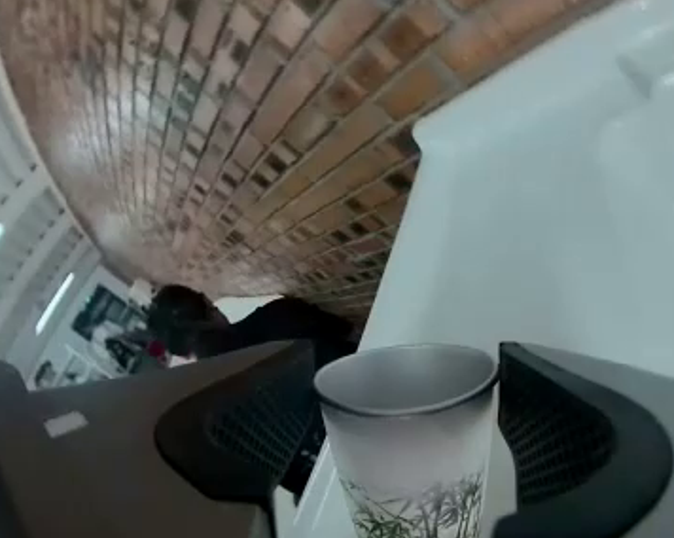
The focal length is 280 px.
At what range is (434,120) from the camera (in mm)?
337

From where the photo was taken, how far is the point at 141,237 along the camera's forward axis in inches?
72.28

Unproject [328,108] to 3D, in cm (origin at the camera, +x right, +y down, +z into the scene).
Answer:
(-2.2, -25.3, 41.2)

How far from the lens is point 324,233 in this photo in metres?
0.764

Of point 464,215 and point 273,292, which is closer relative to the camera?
point 464,215

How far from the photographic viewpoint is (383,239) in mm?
678

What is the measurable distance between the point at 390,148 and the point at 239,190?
0.473 meters

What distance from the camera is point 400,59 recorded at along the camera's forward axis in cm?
29.5

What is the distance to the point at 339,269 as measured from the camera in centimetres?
92.2

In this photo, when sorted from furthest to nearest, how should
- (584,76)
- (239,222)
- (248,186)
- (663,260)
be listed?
(239,222), (248,186), (584,76), (663,260)

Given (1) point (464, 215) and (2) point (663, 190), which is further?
(1) point (464, 215)

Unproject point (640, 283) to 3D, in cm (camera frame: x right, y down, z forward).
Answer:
(19.1, 2.1, 12.2)

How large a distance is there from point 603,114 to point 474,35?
17.7 cm

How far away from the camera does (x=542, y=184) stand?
0.203m

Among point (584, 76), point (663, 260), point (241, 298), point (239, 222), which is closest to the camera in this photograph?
point (663, 260)

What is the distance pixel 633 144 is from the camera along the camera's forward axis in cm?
13.4

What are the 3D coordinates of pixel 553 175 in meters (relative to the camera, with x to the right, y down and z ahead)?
(0.191, -0.077, 0.194)

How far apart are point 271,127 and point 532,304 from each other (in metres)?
0.513

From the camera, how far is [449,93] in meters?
0.308

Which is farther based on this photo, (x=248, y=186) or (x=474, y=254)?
(x=248, y=186)

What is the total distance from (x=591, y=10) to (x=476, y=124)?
19.3cm

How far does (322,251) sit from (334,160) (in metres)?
0.375

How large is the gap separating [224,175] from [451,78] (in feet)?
2.015
